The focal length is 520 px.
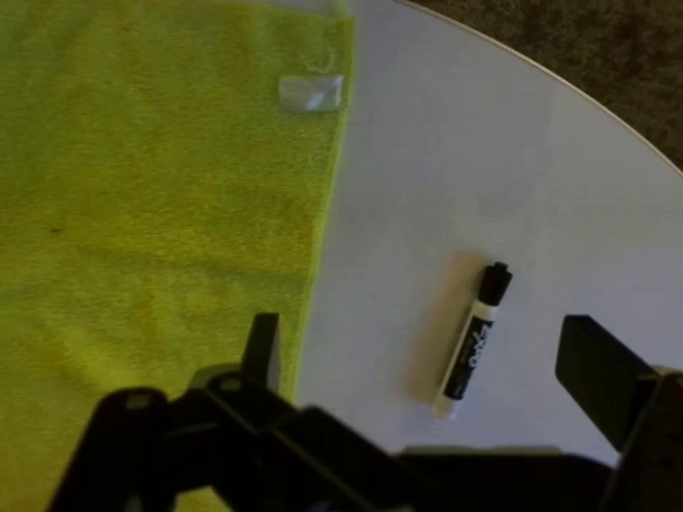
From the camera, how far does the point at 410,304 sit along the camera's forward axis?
36.5 cm

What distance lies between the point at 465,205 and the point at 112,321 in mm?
244

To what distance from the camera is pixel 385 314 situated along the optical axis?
0.365 meters

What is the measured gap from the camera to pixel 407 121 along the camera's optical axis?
32.0 cm

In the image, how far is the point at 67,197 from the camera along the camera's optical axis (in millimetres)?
307

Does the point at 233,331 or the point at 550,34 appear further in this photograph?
the point at 550,34

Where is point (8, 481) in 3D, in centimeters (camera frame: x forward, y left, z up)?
(37.0, 24.2, -16.4)

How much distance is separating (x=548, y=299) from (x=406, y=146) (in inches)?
6.12

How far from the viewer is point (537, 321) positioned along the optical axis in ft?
1.257

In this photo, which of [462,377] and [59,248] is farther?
[462,377]

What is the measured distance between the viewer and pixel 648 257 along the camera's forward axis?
37.7 centimetres

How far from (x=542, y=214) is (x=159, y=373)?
0.924 ft

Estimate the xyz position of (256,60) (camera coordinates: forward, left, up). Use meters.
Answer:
(0.297, 0.049, 0.111)

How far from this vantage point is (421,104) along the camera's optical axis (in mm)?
318

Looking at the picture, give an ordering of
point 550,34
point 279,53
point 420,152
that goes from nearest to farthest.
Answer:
point 279,53 → point 420,152 → point 550,34

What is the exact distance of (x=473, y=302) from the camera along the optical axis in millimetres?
371

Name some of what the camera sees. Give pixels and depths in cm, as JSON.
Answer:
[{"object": "cloth", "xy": [114, 178], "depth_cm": 30.7}, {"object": "marker", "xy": [469, 348], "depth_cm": 37.3}]

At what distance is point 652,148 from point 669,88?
106.5cm
